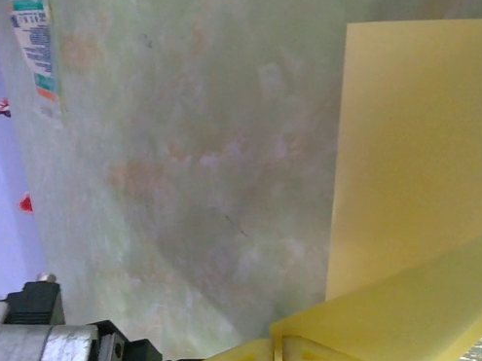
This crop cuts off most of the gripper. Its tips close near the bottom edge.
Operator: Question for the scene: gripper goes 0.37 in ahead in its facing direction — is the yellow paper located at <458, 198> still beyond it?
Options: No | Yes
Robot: Yes
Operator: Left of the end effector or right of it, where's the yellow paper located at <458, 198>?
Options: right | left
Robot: right
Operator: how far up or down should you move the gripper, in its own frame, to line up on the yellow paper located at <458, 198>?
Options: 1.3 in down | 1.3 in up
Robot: 1.3 in up
